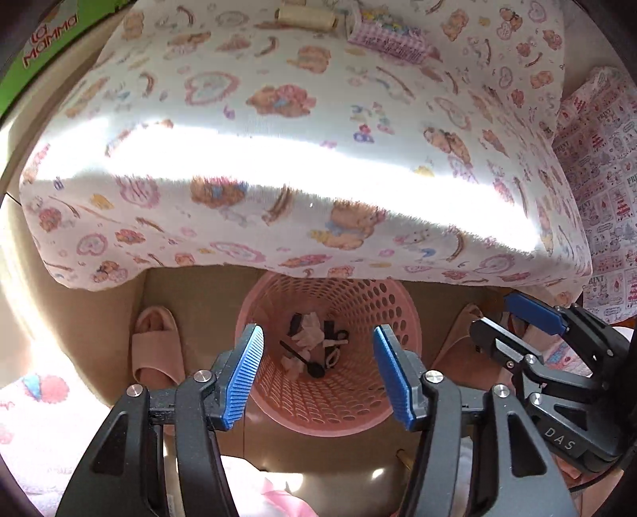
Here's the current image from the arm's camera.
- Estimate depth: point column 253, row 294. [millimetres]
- 278 millimetres.
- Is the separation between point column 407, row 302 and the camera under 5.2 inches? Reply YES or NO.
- NO.
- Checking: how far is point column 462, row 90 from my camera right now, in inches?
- 6.3 inches.
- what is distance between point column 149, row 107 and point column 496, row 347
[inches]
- 9.3 inches.
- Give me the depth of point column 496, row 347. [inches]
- 4.3 inches.
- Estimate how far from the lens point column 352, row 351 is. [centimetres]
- 46.9 centimetres.
